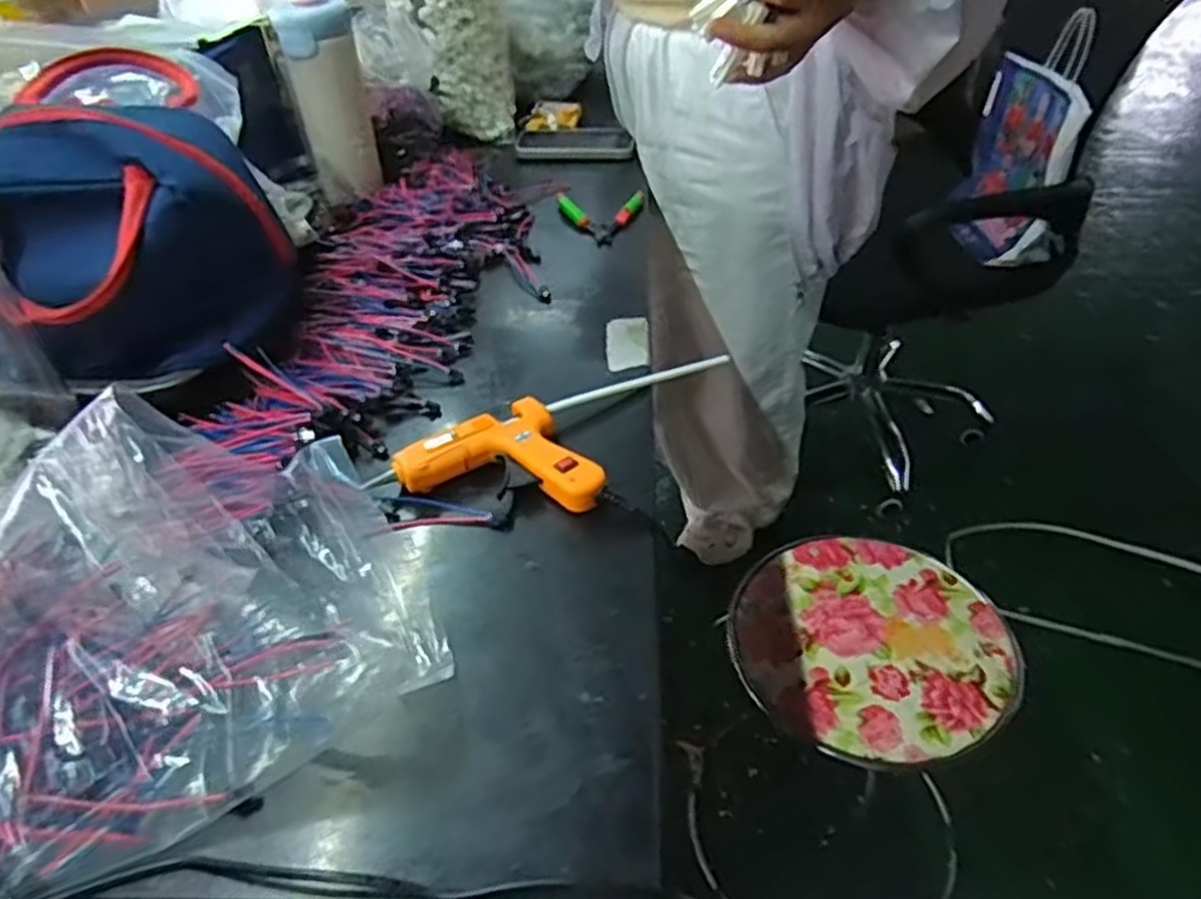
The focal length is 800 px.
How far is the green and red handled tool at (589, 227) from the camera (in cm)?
88.8
